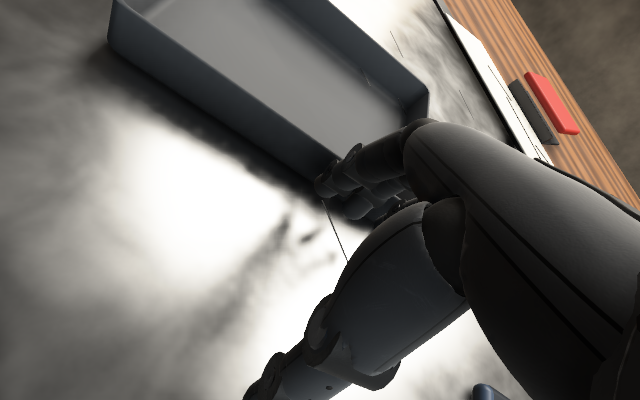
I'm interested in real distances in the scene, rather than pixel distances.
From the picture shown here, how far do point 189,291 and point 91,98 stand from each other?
112mm

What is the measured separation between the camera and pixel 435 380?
0.233 metres

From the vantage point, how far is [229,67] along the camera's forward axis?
24.7 cm

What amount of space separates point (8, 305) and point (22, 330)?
0.011m

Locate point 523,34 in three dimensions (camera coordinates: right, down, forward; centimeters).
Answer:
(52.5, -42.7, 91.6)

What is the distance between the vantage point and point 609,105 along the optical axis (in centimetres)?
192.5

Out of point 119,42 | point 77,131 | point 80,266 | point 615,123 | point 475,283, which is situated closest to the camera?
point 475,283

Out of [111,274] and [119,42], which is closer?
[111,274]

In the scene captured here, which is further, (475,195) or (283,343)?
(283,343)

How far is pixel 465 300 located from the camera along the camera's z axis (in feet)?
0.276

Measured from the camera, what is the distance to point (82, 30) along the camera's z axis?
0.198 m

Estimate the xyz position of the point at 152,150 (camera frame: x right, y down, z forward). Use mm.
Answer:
(-90, -27, 191)

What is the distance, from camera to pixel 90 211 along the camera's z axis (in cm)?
16.1

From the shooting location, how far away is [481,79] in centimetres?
53.5

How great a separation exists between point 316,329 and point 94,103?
165 mm

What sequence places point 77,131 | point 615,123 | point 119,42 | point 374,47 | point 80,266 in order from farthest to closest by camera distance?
point 615,123 > point 374,47 > point 119,42 > point 77,131 > point 80,266

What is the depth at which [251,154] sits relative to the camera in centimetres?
22.8

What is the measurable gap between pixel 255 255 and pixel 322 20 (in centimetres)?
22.7

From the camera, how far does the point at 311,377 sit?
0.109 m

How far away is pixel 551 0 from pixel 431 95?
2.324 m

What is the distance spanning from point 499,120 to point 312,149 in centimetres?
40.7

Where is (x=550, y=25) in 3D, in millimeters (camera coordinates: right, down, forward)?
(1365, -1034, 2104)
